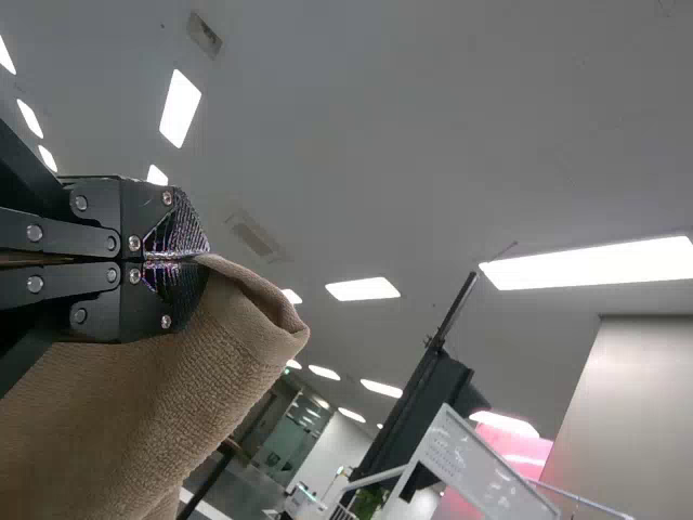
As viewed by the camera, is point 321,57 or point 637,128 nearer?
point 637,128

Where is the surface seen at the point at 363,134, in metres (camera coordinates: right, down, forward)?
(0.072, -0.756, 2.625)

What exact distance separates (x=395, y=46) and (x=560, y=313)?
1.959 metres

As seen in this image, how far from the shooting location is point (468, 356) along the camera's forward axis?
416.9 cm

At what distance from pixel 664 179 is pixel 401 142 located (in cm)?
129.4

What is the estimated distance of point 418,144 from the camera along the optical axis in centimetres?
242.4

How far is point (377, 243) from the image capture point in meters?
3.523

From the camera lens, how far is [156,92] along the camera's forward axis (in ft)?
12.397

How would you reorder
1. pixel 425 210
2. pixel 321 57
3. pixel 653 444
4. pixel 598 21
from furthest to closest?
pixel 425 210 → pixel 321 57 → pixel 653 444 → pixel 598 21

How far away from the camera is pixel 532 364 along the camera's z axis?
3.518 m

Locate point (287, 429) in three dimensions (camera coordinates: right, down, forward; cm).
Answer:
(-100.8, 271.8, 669.9)

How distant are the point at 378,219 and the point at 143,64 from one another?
237.0cm

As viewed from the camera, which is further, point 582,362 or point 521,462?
point 582,362

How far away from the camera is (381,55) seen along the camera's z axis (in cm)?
211.0

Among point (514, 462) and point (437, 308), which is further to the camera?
point (437, 308)

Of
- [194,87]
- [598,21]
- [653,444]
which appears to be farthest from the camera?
[194,87]

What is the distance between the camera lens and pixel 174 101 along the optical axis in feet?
12.097

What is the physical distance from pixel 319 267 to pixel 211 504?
3509mm

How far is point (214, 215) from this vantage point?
5345mm

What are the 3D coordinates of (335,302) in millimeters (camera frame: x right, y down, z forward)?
(-198, 549, 5175)

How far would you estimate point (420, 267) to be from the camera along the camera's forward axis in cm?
341.8

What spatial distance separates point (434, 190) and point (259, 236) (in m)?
2.872

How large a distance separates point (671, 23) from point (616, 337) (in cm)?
165.4
